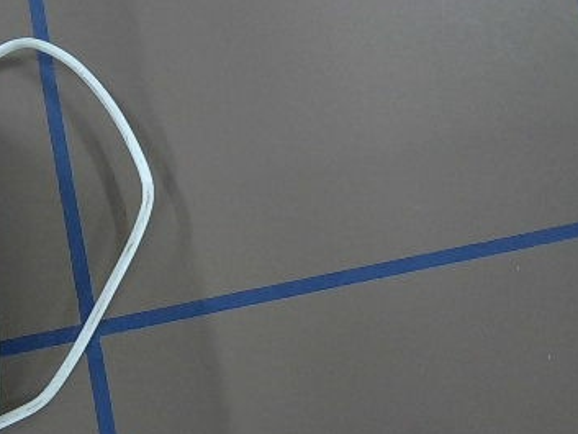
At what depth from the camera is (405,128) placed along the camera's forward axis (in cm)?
54.7

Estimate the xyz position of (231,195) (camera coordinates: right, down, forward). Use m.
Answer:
(-0.037, -0.014, 0.523)

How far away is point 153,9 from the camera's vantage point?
1.814 feet

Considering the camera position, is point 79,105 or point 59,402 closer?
point 59,402

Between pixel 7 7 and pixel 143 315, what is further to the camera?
pixel 7 7

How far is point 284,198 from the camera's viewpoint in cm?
52.6

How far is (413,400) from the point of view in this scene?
0.50 meters

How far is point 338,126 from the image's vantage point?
543 millimetres

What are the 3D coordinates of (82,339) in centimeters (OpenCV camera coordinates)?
(-12.4, 7.4, 48.4)

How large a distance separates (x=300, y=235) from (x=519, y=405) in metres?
0.17

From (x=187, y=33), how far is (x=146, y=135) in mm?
80

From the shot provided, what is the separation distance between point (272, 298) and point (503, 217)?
165 millimetres

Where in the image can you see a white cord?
(148, 194)

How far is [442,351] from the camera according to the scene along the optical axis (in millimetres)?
510

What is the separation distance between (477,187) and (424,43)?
0.11 m

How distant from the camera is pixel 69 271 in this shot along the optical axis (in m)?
0.50

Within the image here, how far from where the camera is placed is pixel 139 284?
503 mm

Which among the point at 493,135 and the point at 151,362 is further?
the point at 493,135
